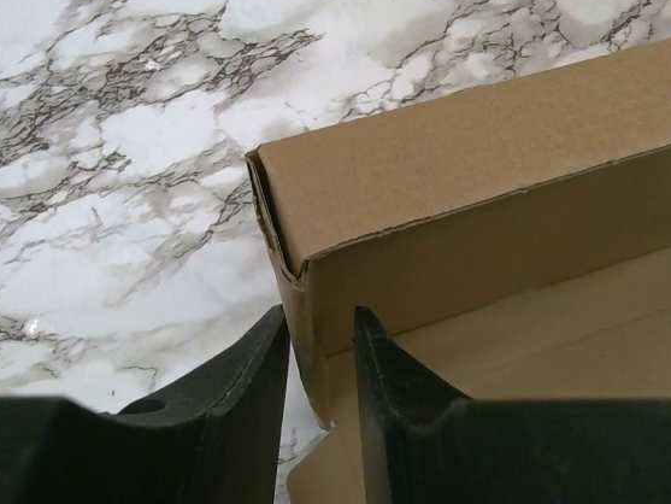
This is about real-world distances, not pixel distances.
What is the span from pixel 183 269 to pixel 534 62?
0.714 feet

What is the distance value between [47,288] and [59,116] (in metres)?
0.090

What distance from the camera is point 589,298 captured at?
8.38 inches

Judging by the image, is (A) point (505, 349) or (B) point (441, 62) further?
(B) point (441, 62)

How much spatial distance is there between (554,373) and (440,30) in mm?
192

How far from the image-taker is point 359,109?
0.810 feet

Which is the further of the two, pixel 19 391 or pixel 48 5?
pixel 48 5

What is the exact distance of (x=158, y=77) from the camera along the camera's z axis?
0.817 ft

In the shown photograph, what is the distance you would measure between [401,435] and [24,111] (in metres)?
0.271

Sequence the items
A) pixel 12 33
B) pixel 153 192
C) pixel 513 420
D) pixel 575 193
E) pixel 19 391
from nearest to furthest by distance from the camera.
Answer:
pixel 513 420
pixel 575 193
pixel 19 391
pixel 153 192
pixel 12 33

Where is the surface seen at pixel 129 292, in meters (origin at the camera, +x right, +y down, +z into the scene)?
(-0.093, 0.018, 0.213)

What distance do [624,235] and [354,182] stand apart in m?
0.141

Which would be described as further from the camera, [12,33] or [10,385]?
[12,33]

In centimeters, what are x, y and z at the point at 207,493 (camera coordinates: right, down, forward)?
(-1.7, 3.1, 6.1)

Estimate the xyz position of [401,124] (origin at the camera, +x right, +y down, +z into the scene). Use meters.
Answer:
(0.016, -0.031, 0.117)

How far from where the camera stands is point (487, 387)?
201 millimetres

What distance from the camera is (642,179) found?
0.148m

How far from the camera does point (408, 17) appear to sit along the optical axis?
0.268 m

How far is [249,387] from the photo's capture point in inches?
3.35

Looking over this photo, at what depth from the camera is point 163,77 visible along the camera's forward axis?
249mm

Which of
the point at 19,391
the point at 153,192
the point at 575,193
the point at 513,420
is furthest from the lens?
the point at 153,192

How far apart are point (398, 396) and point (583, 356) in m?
0.162

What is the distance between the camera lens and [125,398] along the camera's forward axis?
0.198m
